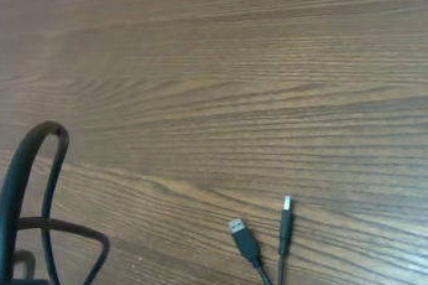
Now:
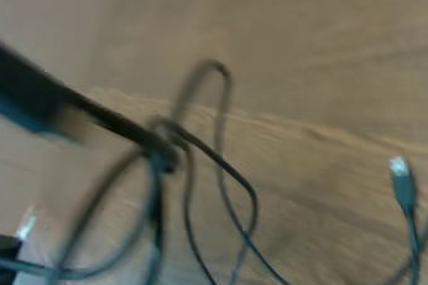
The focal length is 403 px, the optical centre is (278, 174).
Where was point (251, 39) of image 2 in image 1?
[97, 89]
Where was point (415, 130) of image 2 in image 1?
[253, 185]
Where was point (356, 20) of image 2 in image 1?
[201, 81]
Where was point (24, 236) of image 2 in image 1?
out of view
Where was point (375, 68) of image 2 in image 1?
[218, 127]
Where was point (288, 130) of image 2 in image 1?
[135, 185]
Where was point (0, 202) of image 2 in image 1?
out of view
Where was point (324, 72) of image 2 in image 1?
[171, 128]
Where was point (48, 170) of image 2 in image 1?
out of view
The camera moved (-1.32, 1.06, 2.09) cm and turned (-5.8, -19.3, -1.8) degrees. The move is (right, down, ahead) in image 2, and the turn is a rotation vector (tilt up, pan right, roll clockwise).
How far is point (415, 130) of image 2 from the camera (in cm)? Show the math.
Same point in image 1: (253, 185)
Lens distortion: small
With the camera's turn undone = (253, 185) rotated by (5.8, 19.3, 1.8) degrees = (392, 145)
Shift in x = 392 - 415 = -23 px
Pixels from centre = 392 - 278 = 114 px
Depth = (focal length * move right - pixels from centre * move ahead) / shift = (403 * (-1.32) - 114 * 2.09) / (-23) = (-531.96 - 238.26) / (-23) = -770.22 / (-23) = 33.5 cm
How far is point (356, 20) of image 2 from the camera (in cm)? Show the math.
Same point in image 1: (201, 81)
Lens distortion: small
With the camera's turn undone = (201, 81) rotated by (5.8, 19.3, 1.8) degrees = (342, 37)
Shift in y = 37 - 20 = 17 px
Pixels from centre = 37 - 174 = -137 px
Depth = (focal length * move down - pixels from centre * move ahead) / shift = (403 * 1.06 - (-137) * 2.09) / 17 = (427.18 - (-286.33)) / 17 = 713.51 / 17 = 42.0 cm
